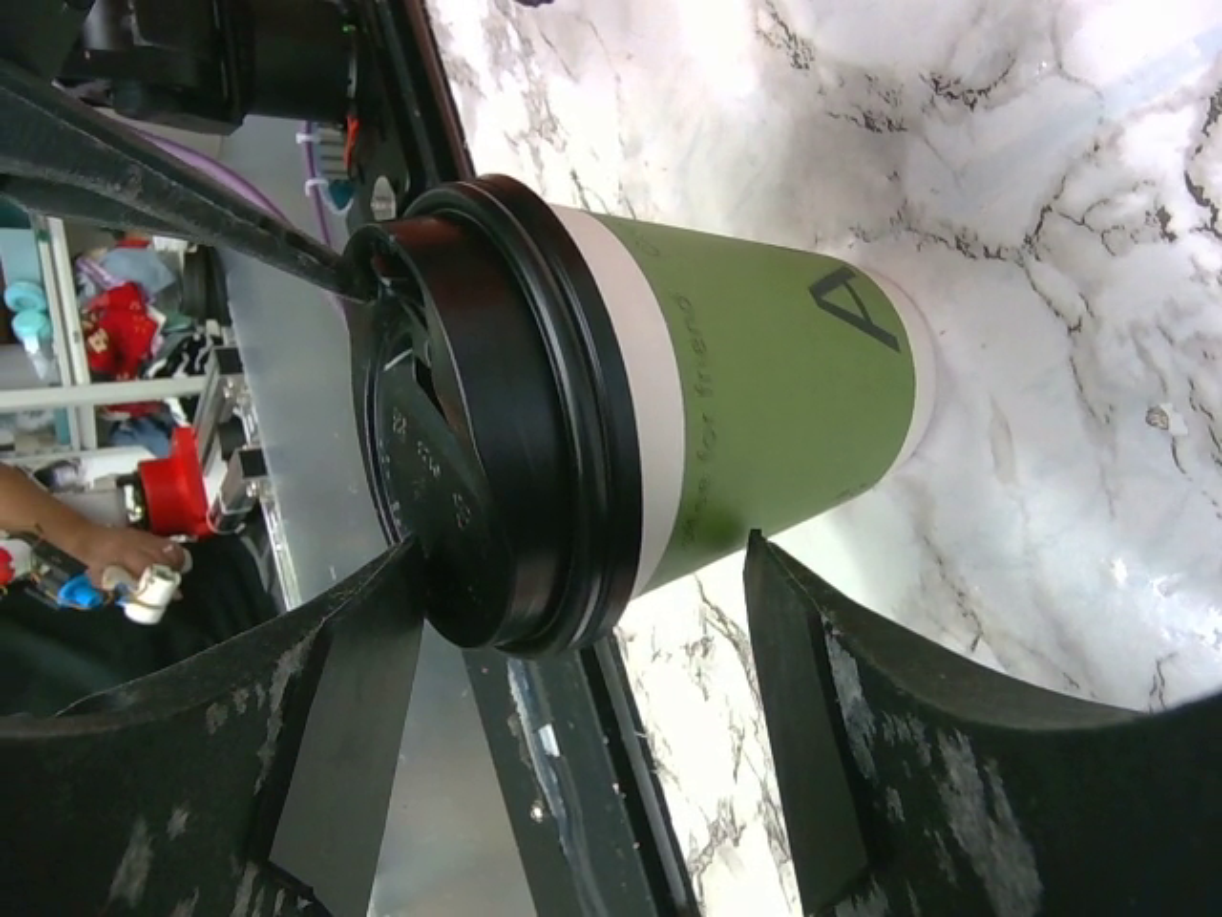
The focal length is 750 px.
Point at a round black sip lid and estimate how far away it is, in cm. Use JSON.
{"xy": [493, 402], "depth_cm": 10.5}
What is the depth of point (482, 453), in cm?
10.4
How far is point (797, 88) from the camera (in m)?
0.203
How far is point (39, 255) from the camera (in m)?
1.832
